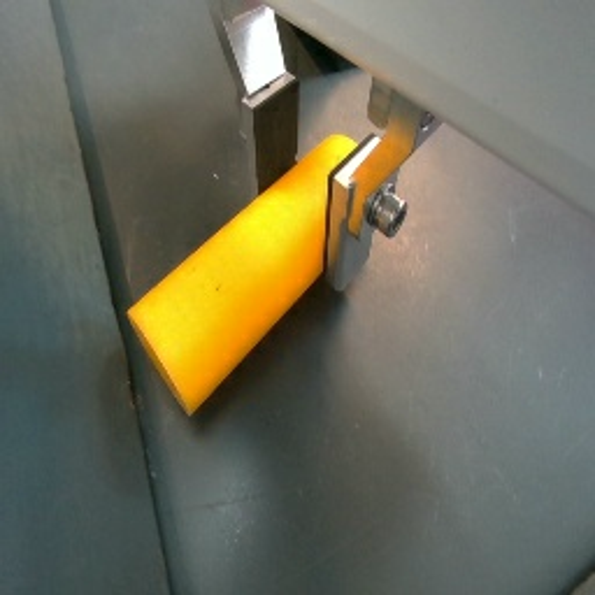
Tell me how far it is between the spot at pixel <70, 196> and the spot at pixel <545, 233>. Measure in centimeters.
21.2 centimeters
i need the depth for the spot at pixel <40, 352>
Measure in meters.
0.103 meters
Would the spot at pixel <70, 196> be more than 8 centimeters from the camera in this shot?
yes
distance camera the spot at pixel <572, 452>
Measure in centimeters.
13.0 centimeters
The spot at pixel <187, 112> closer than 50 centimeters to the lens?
yes
